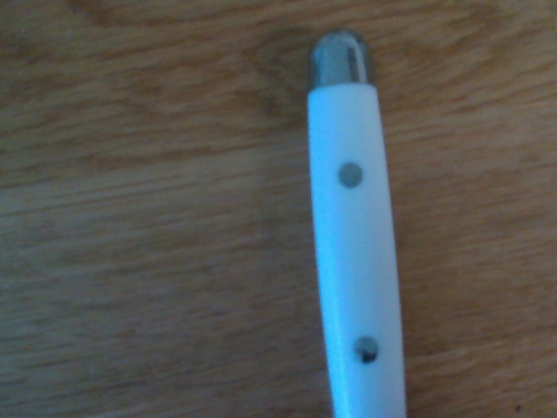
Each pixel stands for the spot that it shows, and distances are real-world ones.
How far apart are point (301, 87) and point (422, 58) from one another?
27 mm

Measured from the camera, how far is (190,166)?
6.35 inches

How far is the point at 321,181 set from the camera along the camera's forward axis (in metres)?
0.149

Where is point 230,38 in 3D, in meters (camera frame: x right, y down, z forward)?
(-0.010, -0.037, 0.167)

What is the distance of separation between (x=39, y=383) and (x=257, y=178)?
0.060 metres

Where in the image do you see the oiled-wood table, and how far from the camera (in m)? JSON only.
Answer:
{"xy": [83, 260], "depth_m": 0.157}

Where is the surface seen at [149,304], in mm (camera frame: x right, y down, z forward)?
(-26, 20, 156)

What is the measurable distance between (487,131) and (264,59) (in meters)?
0.050

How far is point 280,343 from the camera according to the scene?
6.06 inches

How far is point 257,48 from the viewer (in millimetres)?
167

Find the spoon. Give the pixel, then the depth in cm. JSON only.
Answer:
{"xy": [356, 285], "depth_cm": 14.3}

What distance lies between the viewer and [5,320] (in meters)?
0.155

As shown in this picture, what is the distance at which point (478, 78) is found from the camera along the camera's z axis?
0.164 meters

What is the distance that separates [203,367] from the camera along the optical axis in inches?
6.03

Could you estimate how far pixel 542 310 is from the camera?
15.4 cm

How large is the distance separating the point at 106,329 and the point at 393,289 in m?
0.059
